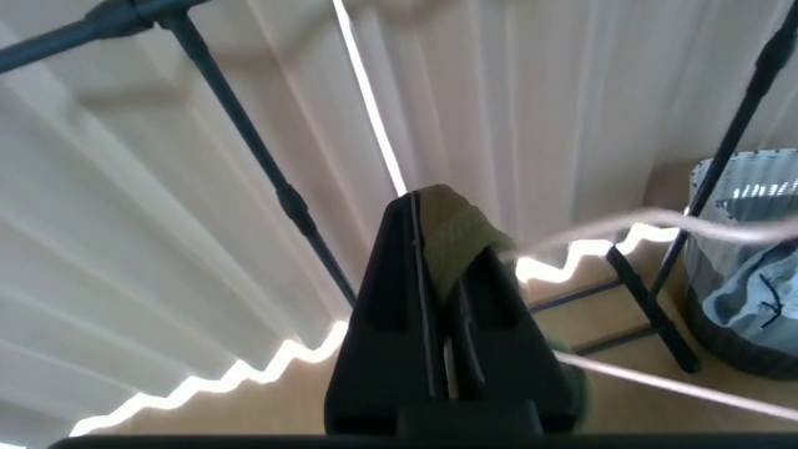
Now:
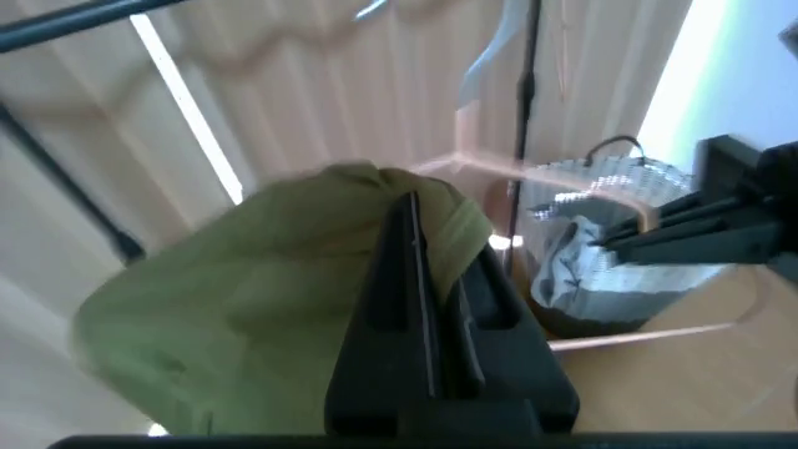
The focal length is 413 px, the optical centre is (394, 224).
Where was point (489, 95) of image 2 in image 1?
[694, 58]
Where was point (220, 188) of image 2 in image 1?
[375, 145]
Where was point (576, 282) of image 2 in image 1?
[778, 307]
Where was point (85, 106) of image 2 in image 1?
[263, 54]
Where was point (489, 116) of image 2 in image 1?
[686, 85]
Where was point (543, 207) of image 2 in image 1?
[729, 202]
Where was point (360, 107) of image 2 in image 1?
[534, 68]
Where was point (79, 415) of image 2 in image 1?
[227, 332]
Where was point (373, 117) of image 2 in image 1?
[546, 80]
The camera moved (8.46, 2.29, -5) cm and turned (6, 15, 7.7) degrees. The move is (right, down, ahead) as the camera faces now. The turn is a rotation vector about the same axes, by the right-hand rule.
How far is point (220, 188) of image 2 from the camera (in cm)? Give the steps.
Same point in image 1: (375, 145)
Lens distortion: small
Without the rotation = (375, 145) rotated by (-6, -15, -7.7) degrees = (256, 197)
Shift in x = 256 - 220 = 36 px
Pixels from centre = 256 - 394 = -138 px
Depth = (focal length × move right - pixels from centre × move ahead) / shift = (413 × 8.46 - (-138) × (-5)) / 36 = (3493.98 - 690) / 36 = 2803.98 / 36 = 77.9 cm
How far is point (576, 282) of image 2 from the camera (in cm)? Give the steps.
Same point in image 1: (778, 307)
Lens distortion: small
Without the rotation = (778, 307) rotated by (-6, -15, -7.7) degrees = (626, 296)
Shift in x = 626 - 576 = 50 px
Pixels from centre = 626 - 394 = 232 px
Depth = (focal length × move right - pixels from centre × move ahead) / shift = (413 × 8.46 - 232 × (-5)) / 50 = (3493.98 - (-1160)) / 50 = 4653.98 / 50 = 93.1 cm
